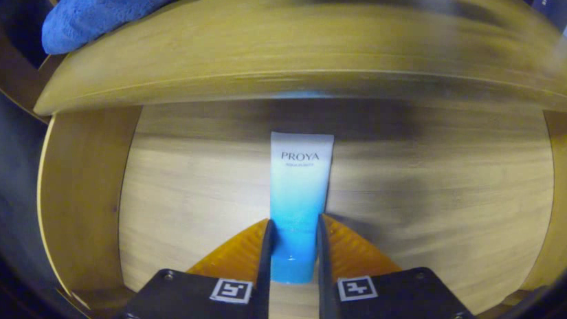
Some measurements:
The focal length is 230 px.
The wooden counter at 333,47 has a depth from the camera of 0.06m.
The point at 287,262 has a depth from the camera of 0.14m.
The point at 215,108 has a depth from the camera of 0.21m.
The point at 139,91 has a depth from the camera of 0.07m.
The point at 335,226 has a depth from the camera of 0.13m.
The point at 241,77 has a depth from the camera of 0.06m.
